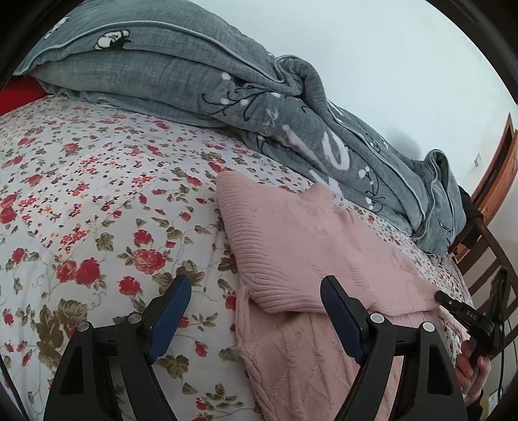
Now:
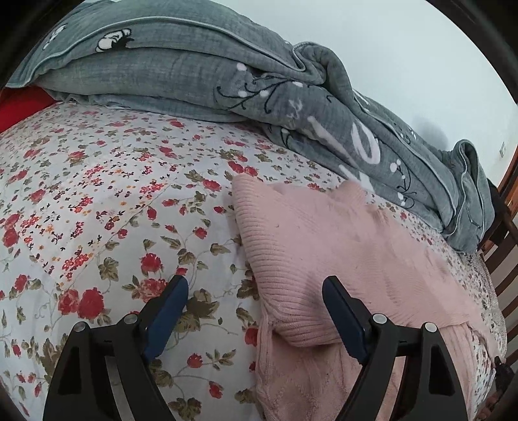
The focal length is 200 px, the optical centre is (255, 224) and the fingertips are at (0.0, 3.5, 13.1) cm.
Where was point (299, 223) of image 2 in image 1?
[274, 217]
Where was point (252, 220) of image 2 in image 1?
[235, 210]
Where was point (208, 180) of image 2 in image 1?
[191, 176]
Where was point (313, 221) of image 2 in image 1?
[286, 216]
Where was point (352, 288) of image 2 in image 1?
[323, 274]
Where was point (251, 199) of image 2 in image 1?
[235, 193]
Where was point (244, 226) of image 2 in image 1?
[227, 214]
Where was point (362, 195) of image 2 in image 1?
[330, 198]
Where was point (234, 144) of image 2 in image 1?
[213, 148]
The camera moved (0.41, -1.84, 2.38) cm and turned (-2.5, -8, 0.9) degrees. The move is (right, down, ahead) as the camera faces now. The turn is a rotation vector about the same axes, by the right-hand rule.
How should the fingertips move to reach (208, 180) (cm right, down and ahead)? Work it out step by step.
In image 1: (191, 176)
Lens distortion: too large to triangulate
Estimated depth ≈ 19.7 cm
Right of the camera ≈ -4.8 cm
Down from the camera ≈ -4.6 cm
Offset = (right, down, depth) - fingertips = (-4.8, -4.6, 19.7) - (0.0, 3.5, 13.1) = (-4.8, -8.1, 6.6) cm
Between the fingers? no
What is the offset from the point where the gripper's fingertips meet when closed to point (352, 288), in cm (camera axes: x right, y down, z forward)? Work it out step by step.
In image 1: (323, 274)
Lens distortion: too large to triangulate
Estimated depth ≈ 13.3 cm
Right of the camera ≈ 7.3 cm
Down from the camera ≈ 4.8 cm
Offset = (right, down, depth) - fingertips = (7.3, 4.8, 13.3) - (0.0, 3.5, 13.1) = (7.3, 1.3, 0.2) cm
Between the fingers? no
